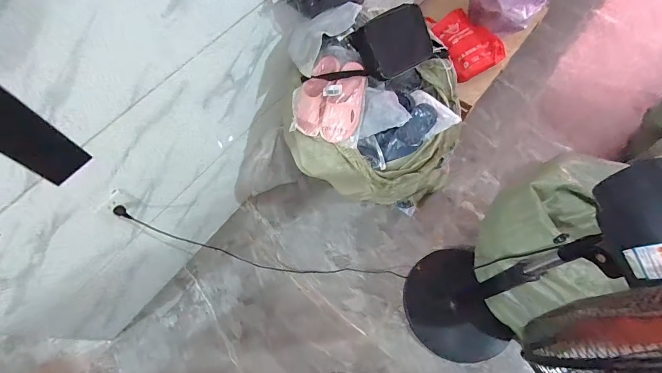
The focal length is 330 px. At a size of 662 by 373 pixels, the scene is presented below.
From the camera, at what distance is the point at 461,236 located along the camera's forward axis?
53.42 inches

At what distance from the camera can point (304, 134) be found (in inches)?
42.65

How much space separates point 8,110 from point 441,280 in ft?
4.499

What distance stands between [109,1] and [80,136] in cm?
30.1

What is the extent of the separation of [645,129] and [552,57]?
0.649m

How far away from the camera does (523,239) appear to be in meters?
0.864

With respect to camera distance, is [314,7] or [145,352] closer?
[314,7]

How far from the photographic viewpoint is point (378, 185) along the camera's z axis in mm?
1109

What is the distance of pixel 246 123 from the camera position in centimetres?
122.6

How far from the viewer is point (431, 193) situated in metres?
1.495

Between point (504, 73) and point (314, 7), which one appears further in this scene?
point (504, 73)

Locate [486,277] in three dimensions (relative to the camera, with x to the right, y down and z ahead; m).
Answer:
(0.583, 0.341, 1.266)

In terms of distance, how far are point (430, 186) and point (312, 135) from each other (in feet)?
2.172

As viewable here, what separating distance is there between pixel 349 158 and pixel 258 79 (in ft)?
1.406

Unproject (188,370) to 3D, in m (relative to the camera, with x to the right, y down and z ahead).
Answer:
(-0.526, 0.680, 1.227)

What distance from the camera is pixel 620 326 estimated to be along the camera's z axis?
49.8 cm

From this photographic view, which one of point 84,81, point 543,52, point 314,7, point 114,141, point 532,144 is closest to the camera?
point 84,81

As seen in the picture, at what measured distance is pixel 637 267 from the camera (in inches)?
19.43

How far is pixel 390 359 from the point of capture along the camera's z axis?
4.093 ft

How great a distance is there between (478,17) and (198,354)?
6.367 ft

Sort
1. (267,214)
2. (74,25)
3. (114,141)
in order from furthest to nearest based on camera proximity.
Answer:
1. (267,214)
2. (114,141)
3. (74,25)

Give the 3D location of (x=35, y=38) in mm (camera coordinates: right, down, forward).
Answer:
(-540, -270, 599)

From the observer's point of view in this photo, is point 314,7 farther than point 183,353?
No
